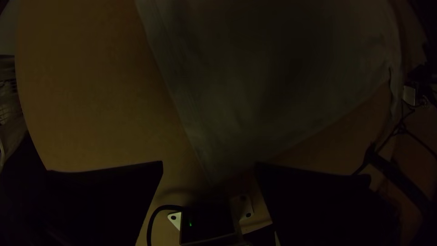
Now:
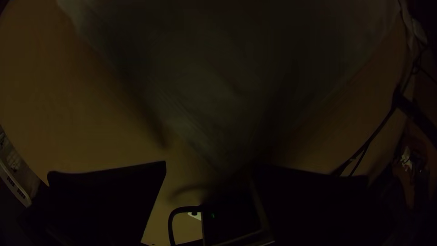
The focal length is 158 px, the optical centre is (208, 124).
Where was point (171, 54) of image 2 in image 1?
[206, 85]
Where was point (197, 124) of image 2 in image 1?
[206, 138]
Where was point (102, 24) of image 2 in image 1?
[166, 43]
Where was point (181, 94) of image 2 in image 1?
[203, 113]
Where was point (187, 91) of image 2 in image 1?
[208, 113]
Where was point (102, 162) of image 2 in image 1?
[115, 146]
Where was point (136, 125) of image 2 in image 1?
[161, 125]
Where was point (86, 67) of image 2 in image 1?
[140, 67]
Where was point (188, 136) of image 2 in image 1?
[196, 145]
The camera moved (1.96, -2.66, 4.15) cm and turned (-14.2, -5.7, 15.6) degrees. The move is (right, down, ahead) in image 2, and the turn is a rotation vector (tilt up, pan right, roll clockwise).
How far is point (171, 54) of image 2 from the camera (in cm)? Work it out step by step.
In image 1: (206, 85)
Lens distortion: too large to triangulate
Depth by eye ≈ 8.6 cm
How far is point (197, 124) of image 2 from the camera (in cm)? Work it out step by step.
In image 1: (206, 138)
Lens distortion: small
Corrected for the turn = (206, 138) rotated by (14.2, 5.7, -15.6) degrees = (220, 97)
Parallax in y = 97 − 124 = -27 px
Pixels from centre = 97 − 124 = -27 px
Depth = (focal length × move down − pixels from centre × move ahead) / parallax = (158 × (-2.66) − (-27) × 4.15) / (-27) = (-420.28 − (-112.05)) / (-27) = -308.23 / (-27) = 11.4 cm
